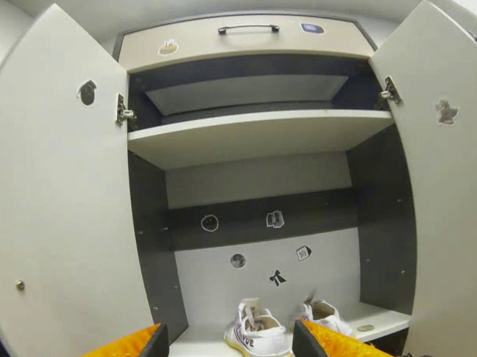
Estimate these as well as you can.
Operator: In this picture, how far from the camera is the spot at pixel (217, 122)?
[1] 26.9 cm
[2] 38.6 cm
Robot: 2
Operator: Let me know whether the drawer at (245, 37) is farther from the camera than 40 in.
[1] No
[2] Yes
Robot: 1
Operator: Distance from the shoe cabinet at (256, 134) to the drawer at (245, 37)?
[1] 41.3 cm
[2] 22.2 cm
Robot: 2
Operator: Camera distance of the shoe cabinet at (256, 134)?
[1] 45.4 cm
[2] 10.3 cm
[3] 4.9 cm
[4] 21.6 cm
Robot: 1
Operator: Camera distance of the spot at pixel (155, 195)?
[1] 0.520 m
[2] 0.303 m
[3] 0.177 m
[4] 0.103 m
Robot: 1
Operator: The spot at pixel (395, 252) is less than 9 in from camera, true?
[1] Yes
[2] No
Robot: 2
